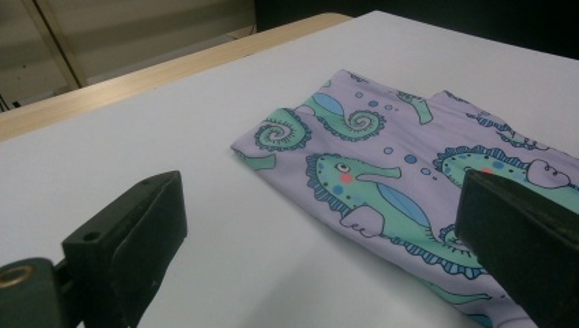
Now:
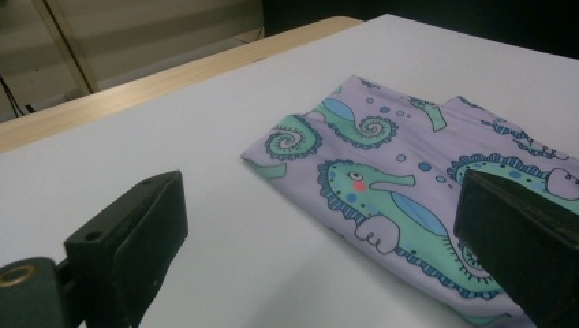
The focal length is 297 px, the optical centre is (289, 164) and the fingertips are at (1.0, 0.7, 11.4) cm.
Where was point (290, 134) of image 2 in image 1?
[280, 127]
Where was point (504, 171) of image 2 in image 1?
[488, 162]
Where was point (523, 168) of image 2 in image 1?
[506, 159]
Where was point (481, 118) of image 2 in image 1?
[466, 111]
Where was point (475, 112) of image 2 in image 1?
[461, 106]
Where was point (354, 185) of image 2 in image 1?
[341, 176]
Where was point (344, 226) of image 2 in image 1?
[330, 216]
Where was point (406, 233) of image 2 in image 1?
[390, 222]
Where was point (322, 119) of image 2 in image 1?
[312, 113]
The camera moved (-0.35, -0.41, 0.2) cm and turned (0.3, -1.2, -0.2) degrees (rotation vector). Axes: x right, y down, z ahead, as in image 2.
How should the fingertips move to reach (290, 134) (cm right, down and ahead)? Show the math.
In image 1: (280, 127)
Lens distortion: small
Corrected for the turn = (280, 127) rotated by (-0.3, 1.2, 0.2) degrees = (286, 129)
Shift in y = 129 - 134 = -5 px, too small to triangulate
Depth ≈ 22.4 cm
Right of the camera = (x - centre x) × depth / focal length = (290 - 289) × 22.4 / 297 = 0.1 cm
Down from the camera = (y - centre y) × depth / focal length = (134 - 164) × 22.4 / 297 = -2.3 cm
From the fingertips = (right, down, depth) - fingertips = (0.1, -2.3, 22.4) - (1.0, 0.7, 11.4) = (-0.9, -3.0, 11.0) cm
Would closing now pinch that exact spot? no
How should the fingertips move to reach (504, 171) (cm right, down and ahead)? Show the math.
In image 1: (488, 162)
Lens distortion: small
Corrected for the turn = (488, 162) rotated by (-0.3, 1.2, 0.2) degrees = (497, 164)
Shift in x = 497 - 504 = -7 px, too small to triangulate
Depth ≈ 19.5 cm
Right of the camera = (x - centre x) × depth / focal length = (504 - 289) × 19.5 / 297 = 14.1 cm
Down from the camera = (y - centre y) × depth / focal length = (171 - 164) × 19.5 / 297 = 0.5 cm
From the fingertips = (right, down, depth) - fingertips = (14.1, 0.5, 19.5) - (1.0, 0.7, 11.4) = (13.1, -0.2, 8.1) cm
Would closing now pinch that exact spot? no
